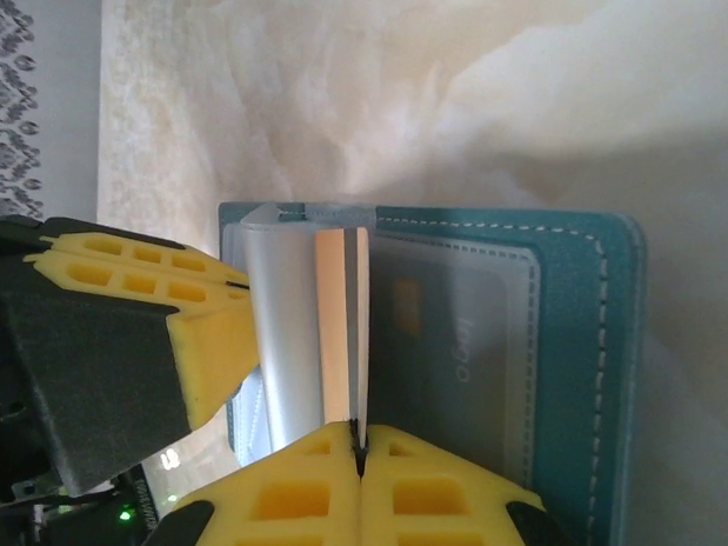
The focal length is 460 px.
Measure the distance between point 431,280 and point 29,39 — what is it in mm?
475

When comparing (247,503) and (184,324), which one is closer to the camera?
(247,503)

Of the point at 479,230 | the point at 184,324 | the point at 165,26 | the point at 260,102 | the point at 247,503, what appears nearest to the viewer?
the point at 247,503

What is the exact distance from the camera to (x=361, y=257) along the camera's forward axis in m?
0.100

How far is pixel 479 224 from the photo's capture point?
0.089 m

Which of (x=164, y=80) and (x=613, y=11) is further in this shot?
(x=164, y=80)

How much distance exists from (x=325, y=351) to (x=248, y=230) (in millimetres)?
38

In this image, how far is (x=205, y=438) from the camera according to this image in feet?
0.781

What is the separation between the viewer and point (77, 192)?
493mm

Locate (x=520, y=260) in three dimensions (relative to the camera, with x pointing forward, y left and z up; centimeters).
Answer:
(8.1, -2.7, 0.2)

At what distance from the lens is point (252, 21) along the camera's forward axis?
0.159m

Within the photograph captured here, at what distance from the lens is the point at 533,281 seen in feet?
0.260

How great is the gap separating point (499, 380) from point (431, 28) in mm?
73

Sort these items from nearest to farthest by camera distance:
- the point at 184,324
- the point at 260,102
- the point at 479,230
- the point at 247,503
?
the point at 247,503 → the point at 479,230 → the point at 184,324 → the point at 260,102

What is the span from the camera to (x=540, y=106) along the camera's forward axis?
8.0 centimetres

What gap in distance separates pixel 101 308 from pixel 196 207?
122 mm

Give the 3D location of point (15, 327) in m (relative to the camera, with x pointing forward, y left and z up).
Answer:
(0.097, 0.074, -0.012)

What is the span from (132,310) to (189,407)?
0.031 meters

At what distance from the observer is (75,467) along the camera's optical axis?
0.113 metres

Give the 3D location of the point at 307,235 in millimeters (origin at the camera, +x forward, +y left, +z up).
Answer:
(116, 14, 9)

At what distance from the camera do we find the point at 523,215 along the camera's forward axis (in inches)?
3.19

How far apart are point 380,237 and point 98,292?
0.223ft
